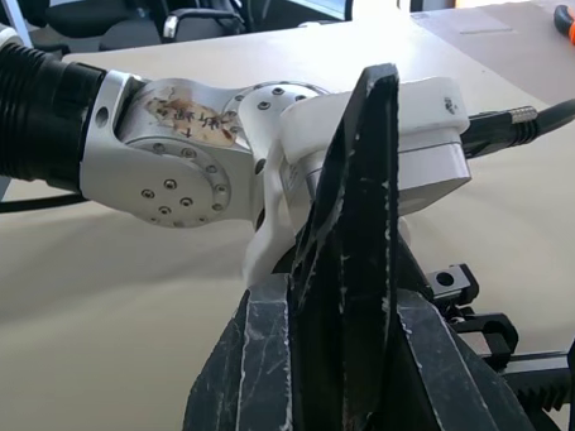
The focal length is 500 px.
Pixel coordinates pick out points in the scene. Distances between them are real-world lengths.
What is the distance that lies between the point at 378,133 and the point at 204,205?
161mm

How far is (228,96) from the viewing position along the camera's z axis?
226 mm

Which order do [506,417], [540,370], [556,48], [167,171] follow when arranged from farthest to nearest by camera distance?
[556,48] → [167,171] → [540,370] → [506,417]

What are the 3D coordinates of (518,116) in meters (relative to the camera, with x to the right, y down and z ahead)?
(0.070, -0.030, 0.150)

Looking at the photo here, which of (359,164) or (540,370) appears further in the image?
(540,370)

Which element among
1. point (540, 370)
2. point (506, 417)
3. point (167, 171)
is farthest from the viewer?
point (167, 171)

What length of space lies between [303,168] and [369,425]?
0.065 m

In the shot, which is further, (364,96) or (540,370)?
(540,370)

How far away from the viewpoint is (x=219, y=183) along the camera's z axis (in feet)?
0.704

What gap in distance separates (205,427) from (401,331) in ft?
0.101

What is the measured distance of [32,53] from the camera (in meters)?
0.209

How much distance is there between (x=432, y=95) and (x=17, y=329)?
0.207 meters

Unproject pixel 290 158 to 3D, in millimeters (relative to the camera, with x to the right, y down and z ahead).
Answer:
(1, -14, 124)

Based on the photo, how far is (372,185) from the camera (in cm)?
6.9

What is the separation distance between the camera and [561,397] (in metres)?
0.119

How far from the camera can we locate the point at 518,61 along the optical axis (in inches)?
19.20

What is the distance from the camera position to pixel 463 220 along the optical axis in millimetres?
270

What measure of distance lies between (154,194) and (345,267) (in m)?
0.162

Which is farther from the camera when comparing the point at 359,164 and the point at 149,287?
the point at 149,287

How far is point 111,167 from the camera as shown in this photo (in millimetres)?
207

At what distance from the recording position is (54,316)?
23.1 cm

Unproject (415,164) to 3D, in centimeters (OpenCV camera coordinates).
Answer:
(3.2, -1.3, 12.5)
